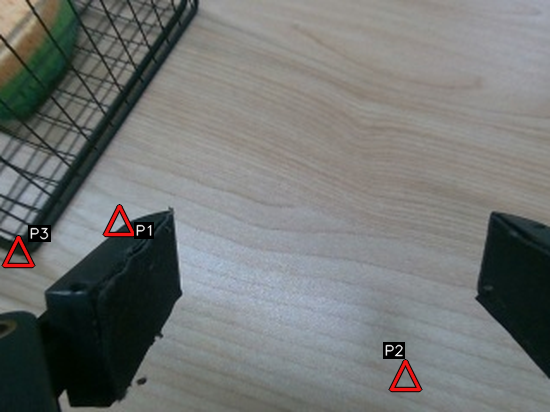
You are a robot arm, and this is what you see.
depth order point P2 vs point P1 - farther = point P1
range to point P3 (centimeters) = 14.0
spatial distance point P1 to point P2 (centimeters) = 12.1
